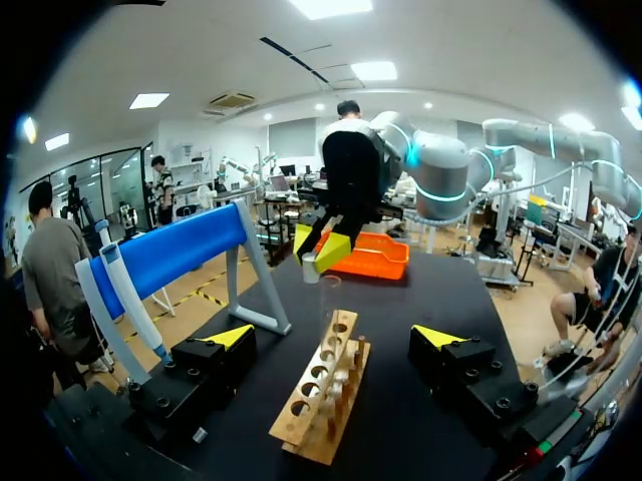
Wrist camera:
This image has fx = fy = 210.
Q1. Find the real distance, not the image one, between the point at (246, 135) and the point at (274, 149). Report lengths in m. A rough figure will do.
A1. 1.05m

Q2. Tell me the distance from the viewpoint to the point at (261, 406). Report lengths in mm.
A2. 256mm

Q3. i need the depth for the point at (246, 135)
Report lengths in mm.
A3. 5026mm

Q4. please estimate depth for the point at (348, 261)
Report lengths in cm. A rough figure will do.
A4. 64cm

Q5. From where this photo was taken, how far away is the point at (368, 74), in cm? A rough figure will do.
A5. 236cm

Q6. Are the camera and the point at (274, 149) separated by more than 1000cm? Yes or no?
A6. No

